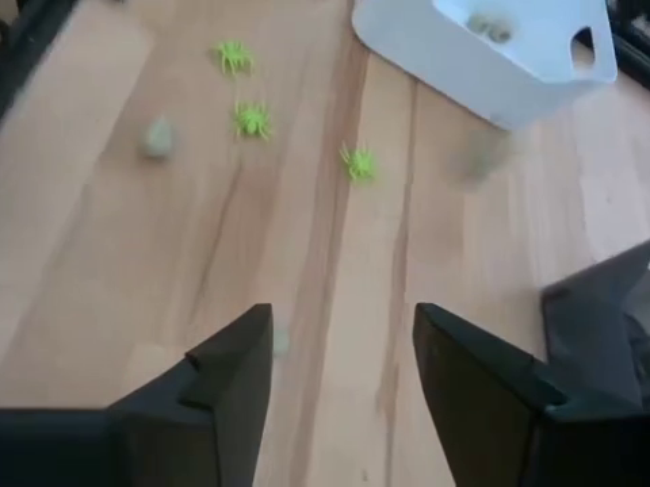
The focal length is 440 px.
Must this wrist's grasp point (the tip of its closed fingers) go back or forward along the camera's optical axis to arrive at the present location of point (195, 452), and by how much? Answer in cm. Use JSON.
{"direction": "back", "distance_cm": 5.7}

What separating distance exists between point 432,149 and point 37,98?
25.7cm

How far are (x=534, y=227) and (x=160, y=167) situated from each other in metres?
0.288

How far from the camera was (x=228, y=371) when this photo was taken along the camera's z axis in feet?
0.229

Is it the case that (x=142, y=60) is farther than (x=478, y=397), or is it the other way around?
(x=142, y=60)

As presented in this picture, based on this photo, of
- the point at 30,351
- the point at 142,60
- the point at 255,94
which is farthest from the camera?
the point at 255,94

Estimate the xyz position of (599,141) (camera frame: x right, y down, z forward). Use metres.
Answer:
(0.281, -0.105, 0.466)

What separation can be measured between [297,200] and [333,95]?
0.094 metres

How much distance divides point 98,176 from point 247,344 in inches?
6.75

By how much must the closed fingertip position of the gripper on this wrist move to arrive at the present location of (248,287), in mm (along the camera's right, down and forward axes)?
(-44, 4, 119)

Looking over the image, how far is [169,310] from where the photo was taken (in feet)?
0.673

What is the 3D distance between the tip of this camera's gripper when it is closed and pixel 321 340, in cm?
13.2

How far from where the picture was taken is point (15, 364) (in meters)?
0.169

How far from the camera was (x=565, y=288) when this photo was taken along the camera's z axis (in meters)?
0.317

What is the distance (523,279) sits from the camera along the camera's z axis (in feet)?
1.093

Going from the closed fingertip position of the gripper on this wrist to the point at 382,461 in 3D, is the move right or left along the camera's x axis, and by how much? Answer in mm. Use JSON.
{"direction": "right", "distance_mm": 25}

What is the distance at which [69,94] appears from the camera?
0.720 ft

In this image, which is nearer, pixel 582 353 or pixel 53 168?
pixel 53 168

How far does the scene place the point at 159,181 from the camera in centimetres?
22.5

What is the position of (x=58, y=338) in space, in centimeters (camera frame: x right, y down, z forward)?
(-11.3, 4.0, 17.9)

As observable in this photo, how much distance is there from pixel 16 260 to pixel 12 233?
1.3cm

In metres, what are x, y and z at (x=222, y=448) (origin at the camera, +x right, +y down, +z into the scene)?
(-0.015, 0.030, 0.064)

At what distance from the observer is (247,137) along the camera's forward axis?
0.859ft

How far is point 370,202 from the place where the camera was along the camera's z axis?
28.9cm

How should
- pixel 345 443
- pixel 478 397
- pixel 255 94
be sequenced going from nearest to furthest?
pixel 478 397
pixel 345 443
pixel 255 94

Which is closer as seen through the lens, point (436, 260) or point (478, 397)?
point (478, 397)

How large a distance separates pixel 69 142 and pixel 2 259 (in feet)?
0.216
